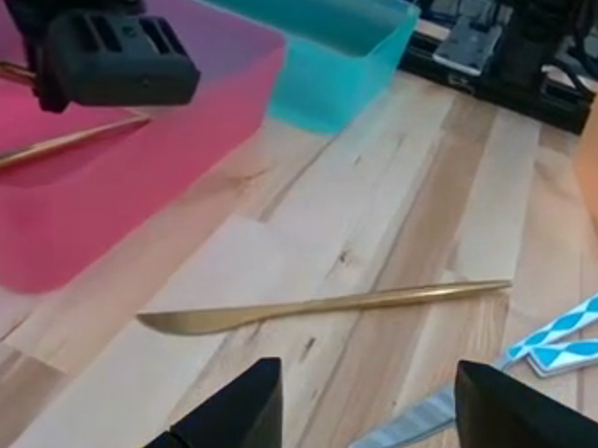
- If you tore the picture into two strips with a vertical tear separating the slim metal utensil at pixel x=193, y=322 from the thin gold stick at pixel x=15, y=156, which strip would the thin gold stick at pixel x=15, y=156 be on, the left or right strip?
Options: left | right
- left
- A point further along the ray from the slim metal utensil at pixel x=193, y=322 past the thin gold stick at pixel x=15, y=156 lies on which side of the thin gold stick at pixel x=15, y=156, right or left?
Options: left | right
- left
